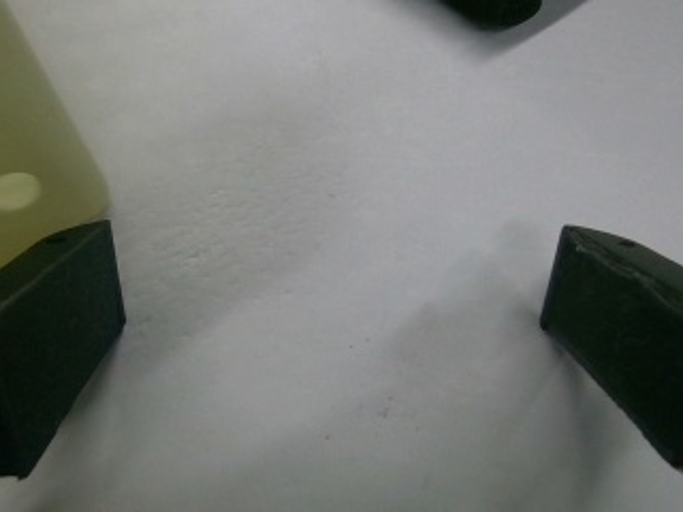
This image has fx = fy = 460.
[request] In terms of distance to the camera, which is greater: the point at x=26, y=464 or the point at x=186, y=77? Tell me briefly.
[reply] The point at x=186, y=77 is more distant.
[request] Is the point at x=297, y=205 nearer to the point the photo was taken from than the point at x=562, y=237? Yes or no?
[reply] no
[request] Find the distance between the point at x=408, y=314 and the camera. (Unit: mm) Roughly is fine. Tell me briefly.
[reply] It's about 100 mm away.
